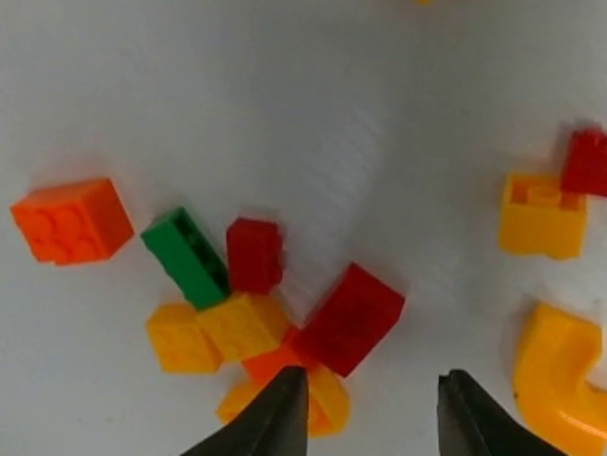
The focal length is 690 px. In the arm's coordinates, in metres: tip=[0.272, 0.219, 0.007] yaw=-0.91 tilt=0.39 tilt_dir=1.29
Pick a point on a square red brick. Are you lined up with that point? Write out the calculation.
Square red brick: pixel (353, 318)
Where the gripper would land: (389, 332)
Offset right in the picture ≈ -0.009 m
Offset up in the picture ≈ 0.003 m
Picture right, in the arm's axes = (cos(yaw), sin(yaw)) = (cos(-0.91), sin(-0.91)) = (0.614, -0.790)
Picture up, in the arm's axes = (-sin(yaw), cos(yaw)) = (0.790, 0.614)
Move = offset right × picture right + offset up × picture up = -0.009 × (0.614, -0.790) + 0.003 × (0.790, 0.614) = (-0.003, 0.009) m
New position = tip + move = (0.272, 0.219) + (-0.003, 0.009) = (0.269, 0.228) m
Length of the move = √((-0.003)² + 0.009²) = 0.009 m
Lined up (within 0.02 m)? 0.009 < 0.02, so yes
